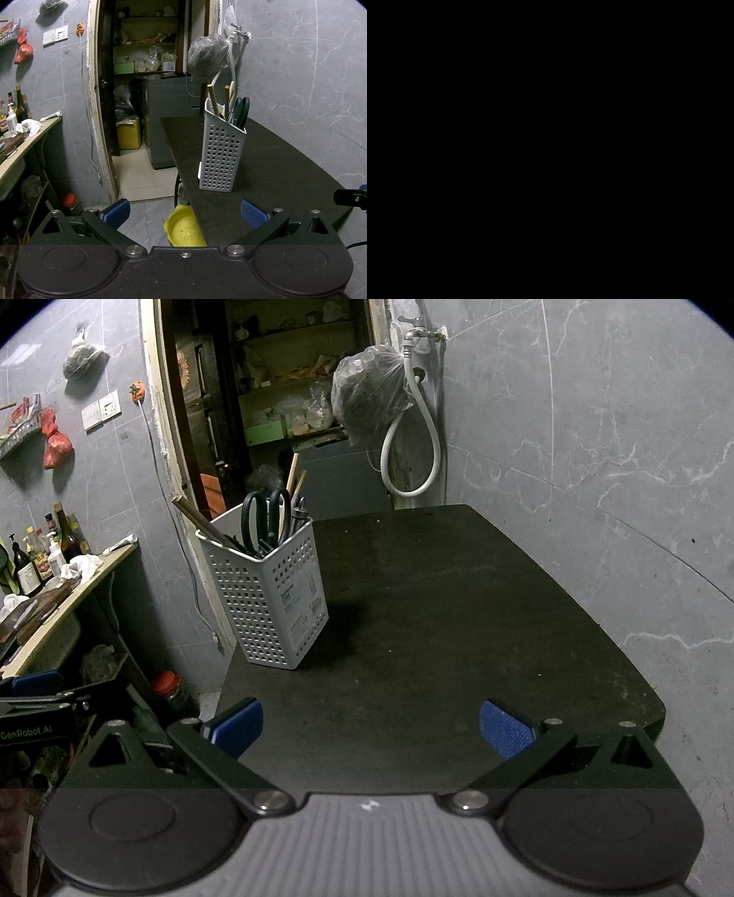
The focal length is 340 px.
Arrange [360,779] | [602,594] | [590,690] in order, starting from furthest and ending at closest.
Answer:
[602,594] → [590,690] → [360,779]

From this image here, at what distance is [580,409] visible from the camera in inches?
12.23

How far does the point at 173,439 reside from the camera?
2.853 ft

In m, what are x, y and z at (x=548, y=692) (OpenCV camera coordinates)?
(0.182, 0.076, 0.310)

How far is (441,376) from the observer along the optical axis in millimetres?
767

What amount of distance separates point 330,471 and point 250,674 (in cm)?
116.6

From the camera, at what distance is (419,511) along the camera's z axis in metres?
0.815

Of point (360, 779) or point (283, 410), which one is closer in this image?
point (360, 779)

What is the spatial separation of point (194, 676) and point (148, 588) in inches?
18.26

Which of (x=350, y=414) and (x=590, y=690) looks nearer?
(x=590, y=690)

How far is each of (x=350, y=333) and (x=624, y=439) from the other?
218.8cm

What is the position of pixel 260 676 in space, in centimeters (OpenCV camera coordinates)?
(-13.1, 7.0, 38.5)

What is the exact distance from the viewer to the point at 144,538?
3.313 feet

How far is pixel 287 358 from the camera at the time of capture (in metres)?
1.706

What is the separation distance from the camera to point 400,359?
693 mm

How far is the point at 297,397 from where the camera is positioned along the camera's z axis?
74.60 inches

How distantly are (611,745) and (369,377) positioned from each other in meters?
0.883

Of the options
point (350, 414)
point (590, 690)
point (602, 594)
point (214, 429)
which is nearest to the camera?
point (590, 690)

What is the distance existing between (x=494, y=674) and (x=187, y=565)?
1.126m

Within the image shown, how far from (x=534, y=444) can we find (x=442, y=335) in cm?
48.9

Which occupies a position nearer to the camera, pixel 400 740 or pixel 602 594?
pixel 400 740

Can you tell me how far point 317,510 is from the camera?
4.677ft

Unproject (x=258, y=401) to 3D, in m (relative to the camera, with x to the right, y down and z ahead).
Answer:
(-0.757, -1.451, 1.861)
